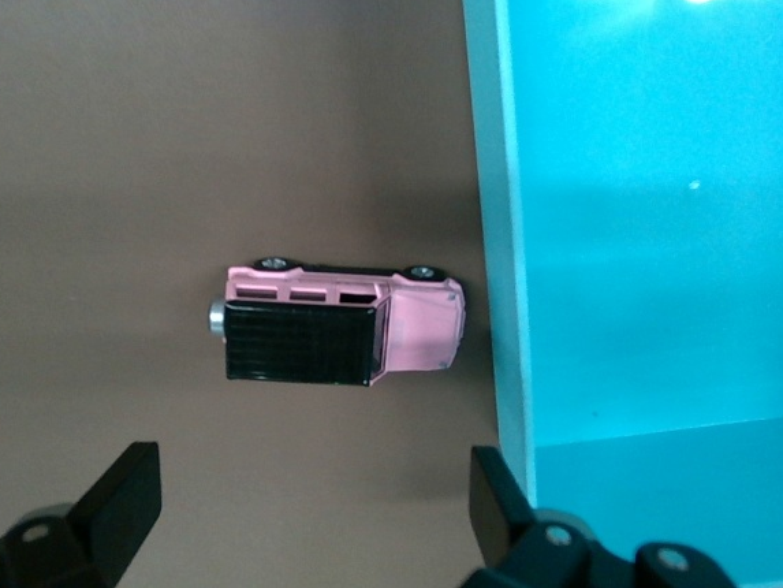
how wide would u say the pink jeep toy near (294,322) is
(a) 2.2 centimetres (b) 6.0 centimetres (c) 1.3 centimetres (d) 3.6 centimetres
(b) 6.0 centimetres
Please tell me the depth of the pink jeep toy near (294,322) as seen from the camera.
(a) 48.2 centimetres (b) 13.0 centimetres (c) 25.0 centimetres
(c) 25.0 centimetres
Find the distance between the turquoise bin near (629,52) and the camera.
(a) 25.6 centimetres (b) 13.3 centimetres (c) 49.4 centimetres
(a) 25.6 centimetres
